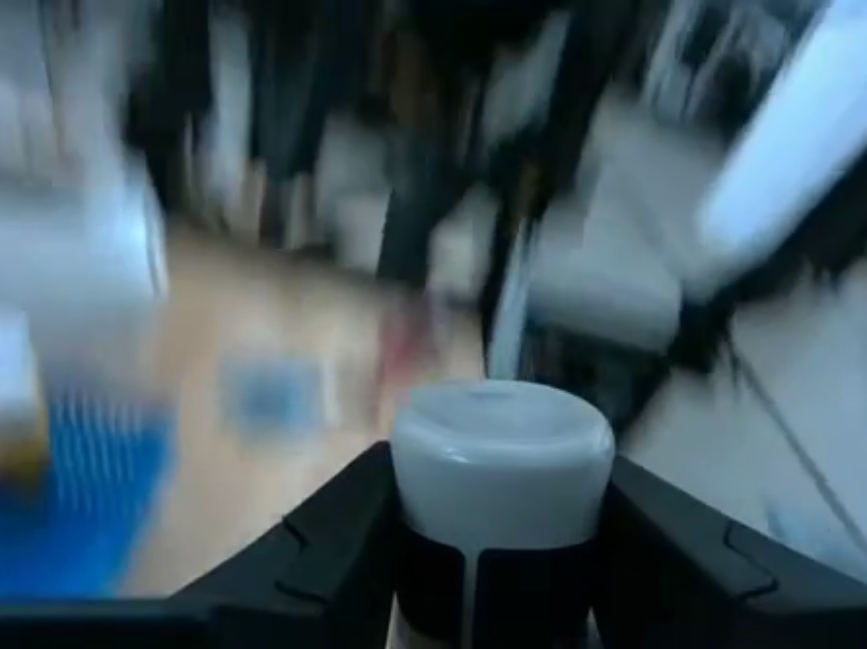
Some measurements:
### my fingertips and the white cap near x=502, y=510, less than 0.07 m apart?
yep

